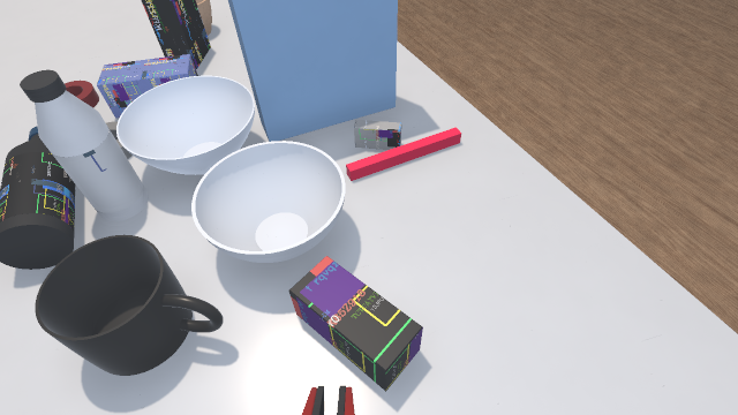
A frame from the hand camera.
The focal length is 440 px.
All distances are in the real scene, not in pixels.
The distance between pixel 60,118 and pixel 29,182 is 3.8 inches.
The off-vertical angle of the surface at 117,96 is 0°.
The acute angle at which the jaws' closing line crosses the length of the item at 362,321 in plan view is 42°.
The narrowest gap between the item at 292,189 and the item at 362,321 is 0.6 inches.
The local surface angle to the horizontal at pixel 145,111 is 65°.
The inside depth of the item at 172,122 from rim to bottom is 2.6 inches.
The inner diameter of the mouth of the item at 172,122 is 5.8 inches.
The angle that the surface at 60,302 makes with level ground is 89°.
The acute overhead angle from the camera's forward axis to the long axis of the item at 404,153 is 67°.
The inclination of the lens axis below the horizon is 49°.
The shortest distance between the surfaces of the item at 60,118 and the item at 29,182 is 0.5 inches.
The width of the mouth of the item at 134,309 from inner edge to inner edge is 3.5 inches.
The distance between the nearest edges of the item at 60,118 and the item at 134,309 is 3.7 inches.
